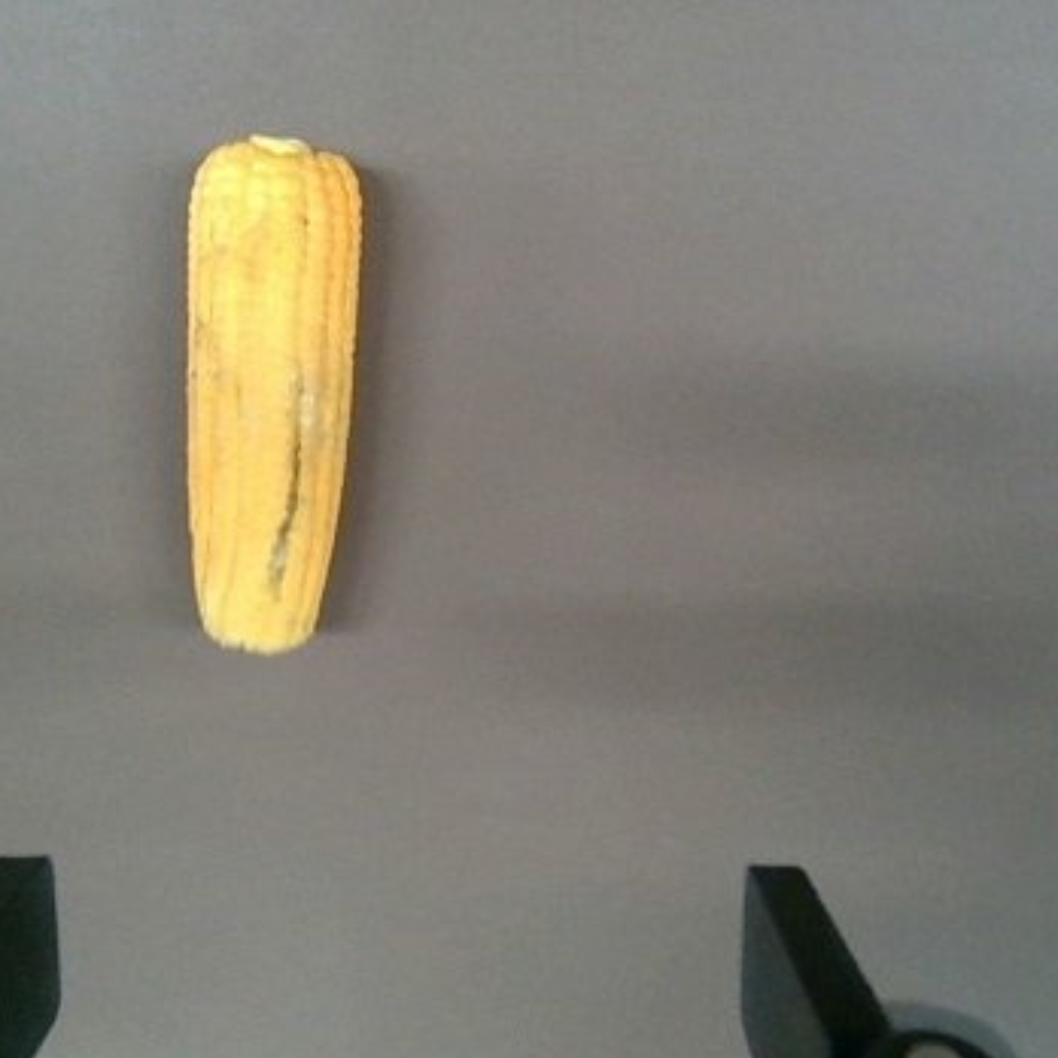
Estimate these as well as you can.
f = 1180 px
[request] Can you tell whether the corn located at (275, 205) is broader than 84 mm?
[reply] No
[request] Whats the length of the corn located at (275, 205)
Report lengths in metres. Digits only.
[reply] 0.154
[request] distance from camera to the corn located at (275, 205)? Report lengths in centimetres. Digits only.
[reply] 32.1
